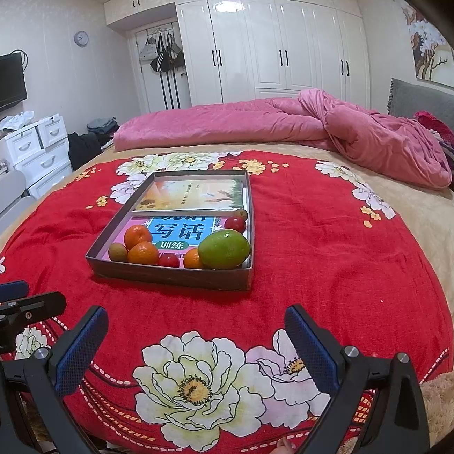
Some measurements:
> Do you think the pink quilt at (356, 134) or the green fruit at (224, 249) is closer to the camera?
the green fruit
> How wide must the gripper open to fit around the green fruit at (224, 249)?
around 5.4 cm
